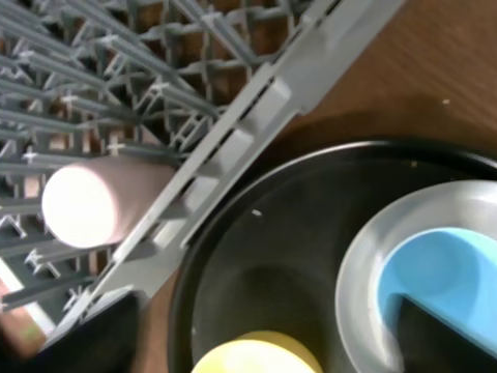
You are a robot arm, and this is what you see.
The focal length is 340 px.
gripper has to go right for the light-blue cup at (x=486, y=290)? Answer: yes
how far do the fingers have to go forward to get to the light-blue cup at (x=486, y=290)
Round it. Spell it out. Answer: three inches
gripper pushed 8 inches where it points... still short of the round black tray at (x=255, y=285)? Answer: no
